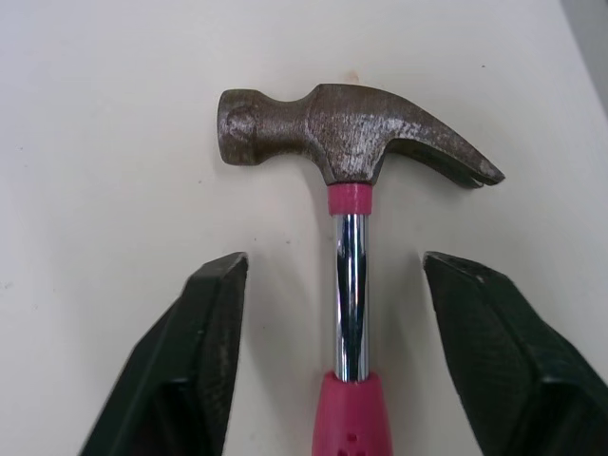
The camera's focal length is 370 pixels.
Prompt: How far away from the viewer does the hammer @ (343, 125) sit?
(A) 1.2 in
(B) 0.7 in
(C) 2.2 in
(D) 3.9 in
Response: D

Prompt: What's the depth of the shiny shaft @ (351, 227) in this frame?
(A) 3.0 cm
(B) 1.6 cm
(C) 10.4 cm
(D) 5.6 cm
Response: C

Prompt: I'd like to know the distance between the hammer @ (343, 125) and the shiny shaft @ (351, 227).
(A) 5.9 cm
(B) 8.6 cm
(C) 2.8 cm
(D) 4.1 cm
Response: C

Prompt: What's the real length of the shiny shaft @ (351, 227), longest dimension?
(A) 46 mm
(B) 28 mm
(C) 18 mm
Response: A

